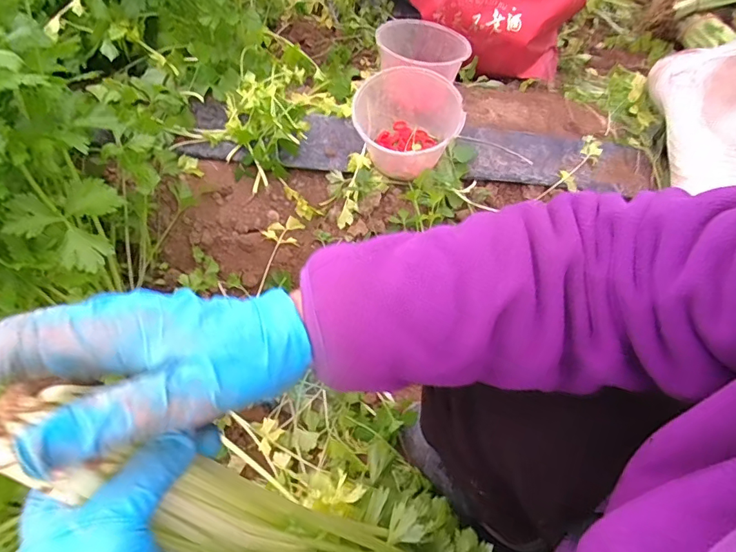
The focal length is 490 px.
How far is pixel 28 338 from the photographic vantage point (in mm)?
206

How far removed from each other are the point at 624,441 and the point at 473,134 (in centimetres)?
59.9

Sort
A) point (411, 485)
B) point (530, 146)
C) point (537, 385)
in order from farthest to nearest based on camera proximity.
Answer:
1. point (530, 146)
2. point (411, 485)
3. point (537, 385)

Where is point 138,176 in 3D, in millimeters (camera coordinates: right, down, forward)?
(-290, -128, 622)

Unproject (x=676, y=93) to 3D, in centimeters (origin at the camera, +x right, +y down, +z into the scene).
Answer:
(54.9, -32.5, 82.0)

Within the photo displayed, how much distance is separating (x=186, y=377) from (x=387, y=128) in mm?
674

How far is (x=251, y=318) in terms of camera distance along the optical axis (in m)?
0.240

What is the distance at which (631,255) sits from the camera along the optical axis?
25.1 centimetres

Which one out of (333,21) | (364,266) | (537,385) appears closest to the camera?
(364,266)

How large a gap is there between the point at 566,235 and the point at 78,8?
2.518 ft

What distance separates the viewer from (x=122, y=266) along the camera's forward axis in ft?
2.383

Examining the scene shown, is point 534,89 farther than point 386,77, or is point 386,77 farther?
point 534,89

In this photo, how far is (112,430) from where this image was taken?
193 mm

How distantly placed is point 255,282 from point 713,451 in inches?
25.61

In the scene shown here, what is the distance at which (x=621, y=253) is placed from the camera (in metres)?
0.255

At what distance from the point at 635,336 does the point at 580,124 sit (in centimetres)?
71.7

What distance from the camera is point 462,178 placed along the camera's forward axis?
2.518 ft

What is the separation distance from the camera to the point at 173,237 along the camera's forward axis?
77.7 cm

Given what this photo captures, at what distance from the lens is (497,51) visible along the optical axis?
947mm

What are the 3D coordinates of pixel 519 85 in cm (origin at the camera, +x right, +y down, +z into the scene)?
(31.4, -39.4, 96.6)

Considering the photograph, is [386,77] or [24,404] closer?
[24,404]

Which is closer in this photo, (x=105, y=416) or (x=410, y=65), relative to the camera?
(x=105, y=416)

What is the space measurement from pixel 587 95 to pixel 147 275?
2.832ft
